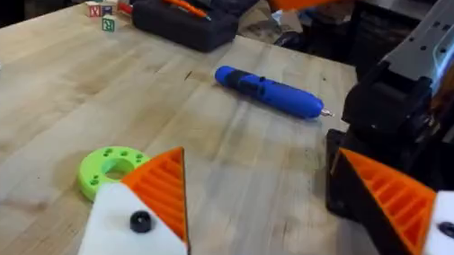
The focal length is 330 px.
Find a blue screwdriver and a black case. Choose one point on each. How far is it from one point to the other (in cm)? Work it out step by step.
Blue screwdriver: at (269, 91), depth ≈ 59.2 cm
Black case: at (183, 18), depth ≈ 76.5 cm
Offset in the image plane ≈ 25.1 cm
Depth offset = 76.5 − 59.2 = 17.3 cm
Distance = √(offset in the image plane² + depth offset²) = √(25.1² + 17.3²) = 30.5 cm
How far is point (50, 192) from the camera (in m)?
0.364
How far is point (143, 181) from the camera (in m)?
0.134
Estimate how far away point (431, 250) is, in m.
0.101
